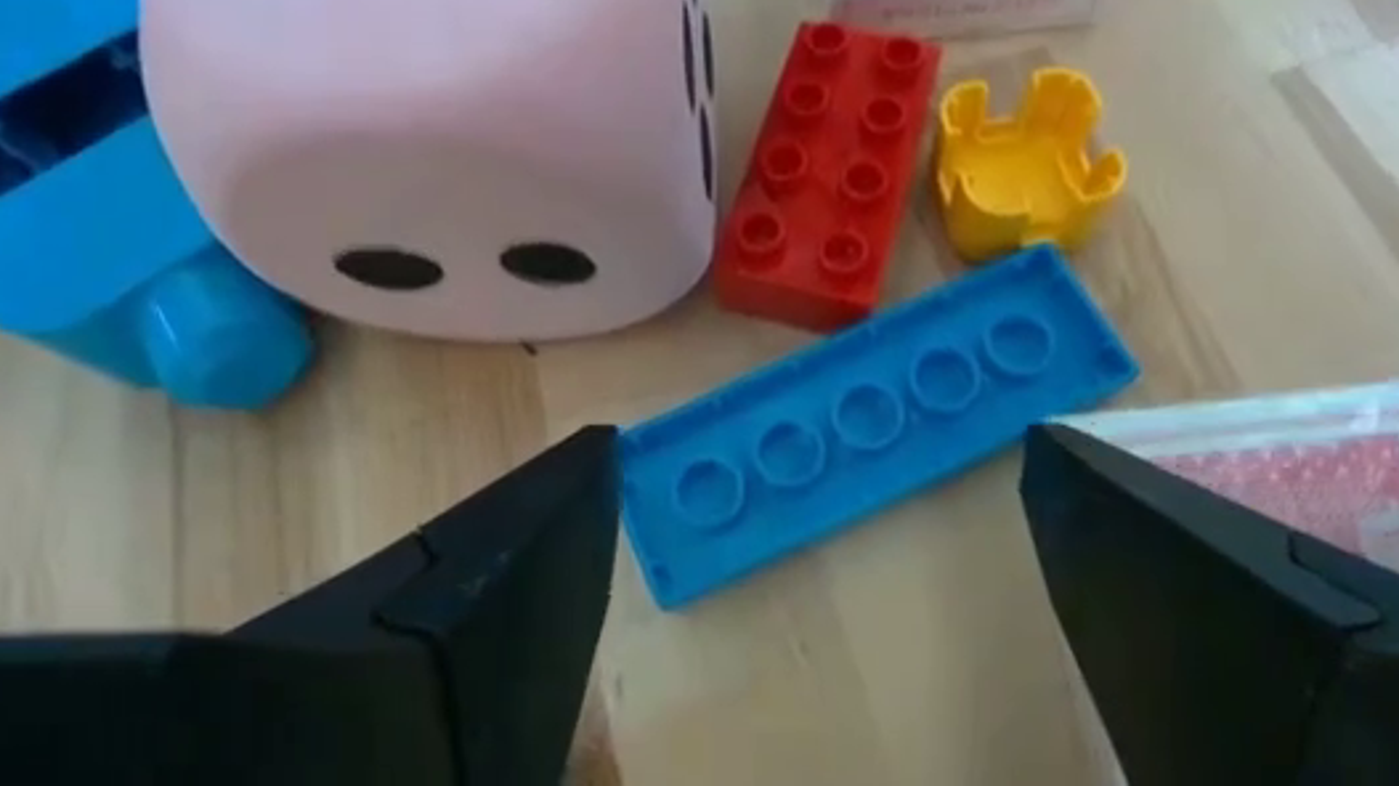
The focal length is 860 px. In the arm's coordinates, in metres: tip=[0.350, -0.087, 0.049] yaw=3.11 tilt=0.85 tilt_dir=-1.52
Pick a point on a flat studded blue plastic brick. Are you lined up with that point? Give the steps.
Flat studded blue plastic brick: at (877, 420)
Where the gripper would land if lowered vertically: (842, 565)
Gap right in the image: about 0.007 m
Gap up in the image: about 0.023 m
Image right, in the arm's axes = (cos(yaw), sin(yaw)) = (cos(3.11), sin(3.11)) = (-1.000, 0.032)
Image up, in the arm's axes = (-sin(yaw), cos(yaw)) = (-0.032, -1.000)
Move = gap right * image right + gap up * image up = 0.007 * (-1.000, 0.032) + 0.023 * (-0.032, -1.000) = (-0.008, -0.023) m
Goal = tip + move = (0.350, -0.087) + (-0.008, -0.023) = (0.342, -0.110) m
Distance to move = sqrt((-0.008)^2 + (-0.023)^2) = 0.024 m
Lined up (within 0.02 m)? 0.024 >= 0.02, so no
